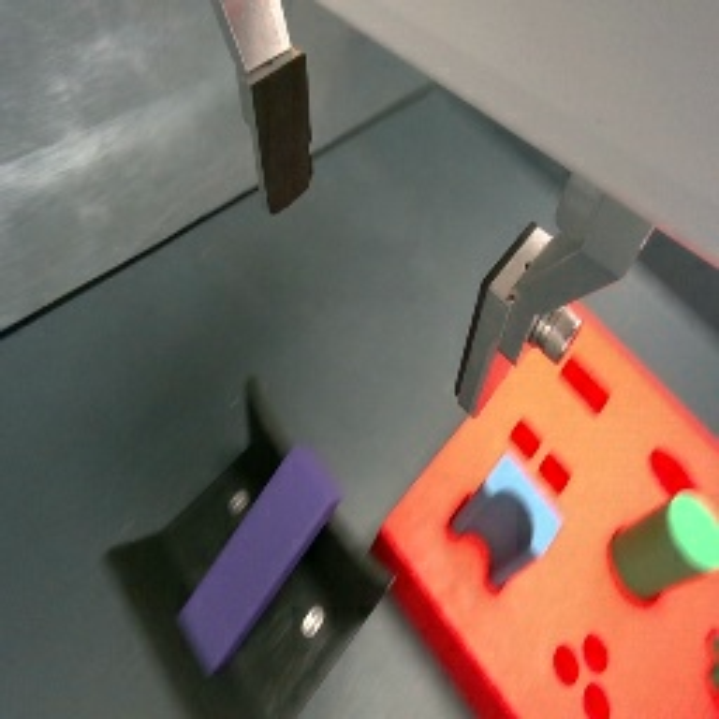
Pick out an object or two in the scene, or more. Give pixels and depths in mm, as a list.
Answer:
- fixture (175,568): 272 mm

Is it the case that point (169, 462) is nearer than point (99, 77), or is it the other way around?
point (169, 462)

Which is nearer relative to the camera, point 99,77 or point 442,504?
point 442,504

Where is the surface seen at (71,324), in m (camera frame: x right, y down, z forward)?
(-0.220, -0.021, 0.342)

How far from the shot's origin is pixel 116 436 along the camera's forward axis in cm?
31.0

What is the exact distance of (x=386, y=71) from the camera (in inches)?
20.34

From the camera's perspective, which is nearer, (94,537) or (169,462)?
(94,537)

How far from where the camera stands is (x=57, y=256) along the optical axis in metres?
0.34

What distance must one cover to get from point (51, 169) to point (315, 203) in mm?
223

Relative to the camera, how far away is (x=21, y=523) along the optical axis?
277 mm

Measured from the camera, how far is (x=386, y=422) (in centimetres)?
35.0

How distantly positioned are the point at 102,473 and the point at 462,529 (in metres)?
0.24

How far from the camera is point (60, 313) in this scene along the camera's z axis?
34.4cm

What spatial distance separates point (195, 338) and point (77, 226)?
0.372 feet

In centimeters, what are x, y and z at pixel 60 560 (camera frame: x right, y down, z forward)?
(-18.3, 9.5, 27.2)

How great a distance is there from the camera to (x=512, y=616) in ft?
0.83

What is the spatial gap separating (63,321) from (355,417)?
0.24 meters

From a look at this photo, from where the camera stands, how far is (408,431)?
1.149ft
